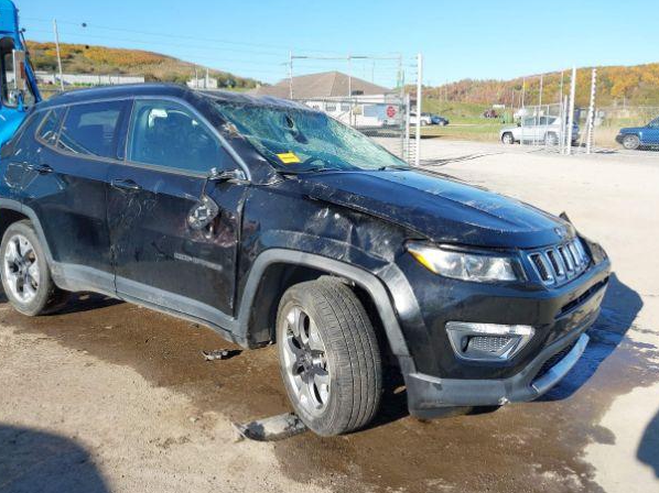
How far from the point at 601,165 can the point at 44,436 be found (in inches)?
692

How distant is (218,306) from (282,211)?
0.71 meters

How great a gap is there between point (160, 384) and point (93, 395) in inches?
15.5

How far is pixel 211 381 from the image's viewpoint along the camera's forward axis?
377cm

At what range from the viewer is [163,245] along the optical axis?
11.8ft

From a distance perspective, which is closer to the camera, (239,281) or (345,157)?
(239,281)

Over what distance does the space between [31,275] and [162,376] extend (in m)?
1.68

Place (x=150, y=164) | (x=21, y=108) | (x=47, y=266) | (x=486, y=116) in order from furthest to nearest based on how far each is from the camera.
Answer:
(x=486, y=116), (x=21, y=108), (x=47, y=266), (x=150, y=164)

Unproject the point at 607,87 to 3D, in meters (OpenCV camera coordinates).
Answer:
(30.28, -17.33, 66.34)

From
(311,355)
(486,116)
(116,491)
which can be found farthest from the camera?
(486,116)

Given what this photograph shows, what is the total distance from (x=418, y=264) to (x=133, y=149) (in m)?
2.20

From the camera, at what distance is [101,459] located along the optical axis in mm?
2864

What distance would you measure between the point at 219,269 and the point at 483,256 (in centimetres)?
144

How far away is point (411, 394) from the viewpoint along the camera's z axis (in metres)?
2.79

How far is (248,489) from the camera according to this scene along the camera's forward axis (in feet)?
8.81

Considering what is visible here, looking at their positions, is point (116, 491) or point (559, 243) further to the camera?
point (559, 243)

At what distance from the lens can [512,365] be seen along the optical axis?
275 centimetres

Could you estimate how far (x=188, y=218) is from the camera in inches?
136

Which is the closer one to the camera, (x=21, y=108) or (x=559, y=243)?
(x=559, y=243)

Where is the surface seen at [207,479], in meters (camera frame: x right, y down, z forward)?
(-0.56, 1.07, 2.75)

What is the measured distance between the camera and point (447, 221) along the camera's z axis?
2867mm

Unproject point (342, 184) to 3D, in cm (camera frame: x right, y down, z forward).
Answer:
(7, -33, 320)

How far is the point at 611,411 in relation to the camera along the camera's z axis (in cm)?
353
